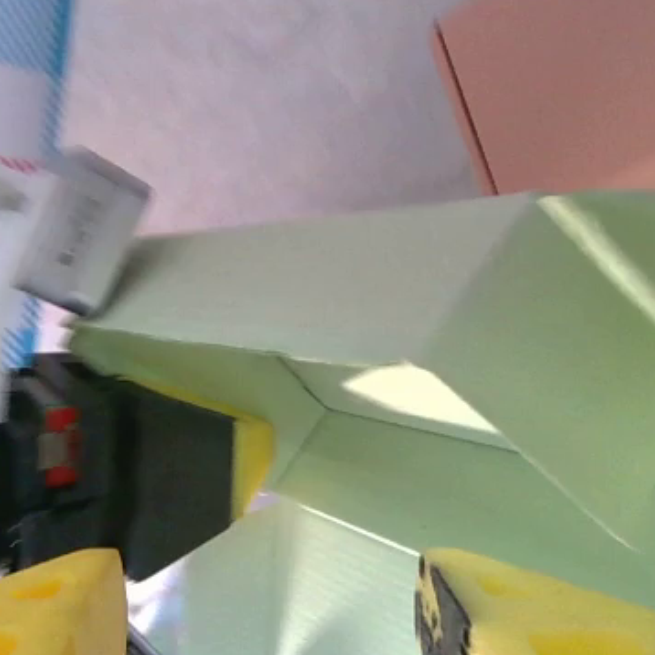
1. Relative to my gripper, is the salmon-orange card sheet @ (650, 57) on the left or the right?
right
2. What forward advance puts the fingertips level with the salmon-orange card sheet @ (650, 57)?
20.0 cm
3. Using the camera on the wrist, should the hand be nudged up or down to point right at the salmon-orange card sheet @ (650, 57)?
up
